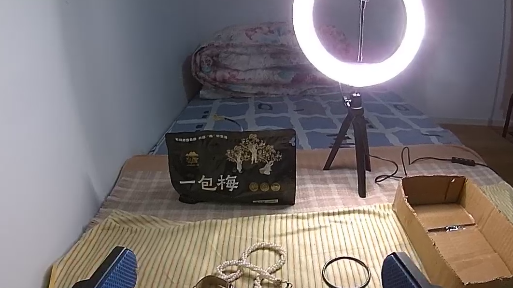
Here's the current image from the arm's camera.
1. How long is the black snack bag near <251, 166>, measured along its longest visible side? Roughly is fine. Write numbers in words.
Twenty-four centimetres
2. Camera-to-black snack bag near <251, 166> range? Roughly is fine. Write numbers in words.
Fifty-four centimetres
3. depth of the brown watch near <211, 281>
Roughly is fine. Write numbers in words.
Thirty-nine centimetres
